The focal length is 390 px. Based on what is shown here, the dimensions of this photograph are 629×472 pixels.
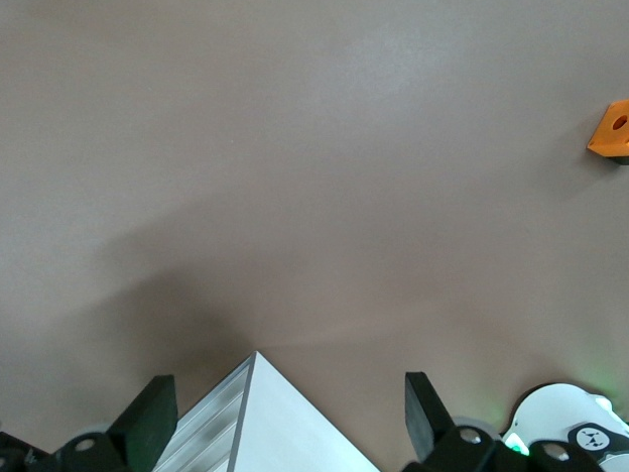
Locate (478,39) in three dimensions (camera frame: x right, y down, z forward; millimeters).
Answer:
(229, -275, 542)

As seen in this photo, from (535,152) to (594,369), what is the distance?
38.3cm

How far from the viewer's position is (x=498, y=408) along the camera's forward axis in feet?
2.13

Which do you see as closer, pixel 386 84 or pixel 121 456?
pixel 121 456

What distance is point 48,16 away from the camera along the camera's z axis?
51.5cm

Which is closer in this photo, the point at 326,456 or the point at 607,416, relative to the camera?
the point at 326,456

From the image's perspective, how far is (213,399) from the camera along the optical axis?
572 mm

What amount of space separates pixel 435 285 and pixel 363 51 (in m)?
0.36

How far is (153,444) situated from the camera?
12.9 cm

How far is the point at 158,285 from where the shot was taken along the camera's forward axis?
58.8cm

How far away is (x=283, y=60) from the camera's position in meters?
0.54

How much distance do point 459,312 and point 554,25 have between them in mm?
436

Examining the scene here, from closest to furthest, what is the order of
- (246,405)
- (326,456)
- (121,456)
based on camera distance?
(121,456), (246,405), (326,456)

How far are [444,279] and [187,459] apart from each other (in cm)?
42.9

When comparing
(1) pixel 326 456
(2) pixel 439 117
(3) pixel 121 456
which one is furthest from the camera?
(2) pixel 439 117

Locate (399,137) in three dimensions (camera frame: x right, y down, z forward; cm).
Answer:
(12.3, -14.2, 56.2)

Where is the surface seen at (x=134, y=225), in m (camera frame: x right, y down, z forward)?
(-0.263, -0.015, 0.570)

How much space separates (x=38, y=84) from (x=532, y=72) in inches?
27.09

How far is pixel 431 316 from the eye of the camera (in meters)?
0.61

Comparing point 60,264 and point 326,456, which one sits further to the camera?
point 60,264

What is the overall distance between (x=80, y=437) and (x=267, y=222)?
0.48m

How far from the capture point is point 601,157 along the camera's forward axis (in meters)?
0.58

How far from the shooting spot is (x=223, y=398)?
21.43 inches
